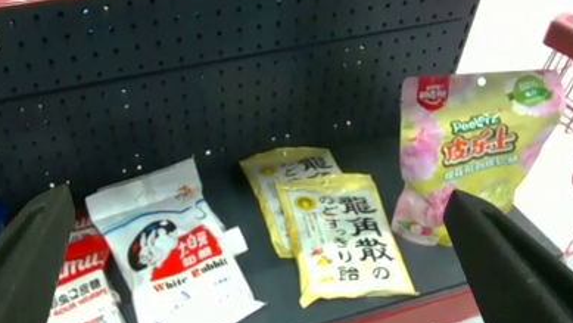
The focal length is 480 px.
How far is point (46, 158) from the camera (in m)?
0.619
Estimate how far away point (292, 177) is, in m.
0.655
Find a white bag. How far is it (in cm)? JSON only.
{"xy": [176, 255], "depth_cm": 54.5}
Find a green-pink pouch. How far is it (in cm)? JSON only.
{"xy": [477, 152], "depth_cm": 52.8}
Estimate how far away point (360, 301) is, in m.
0.540
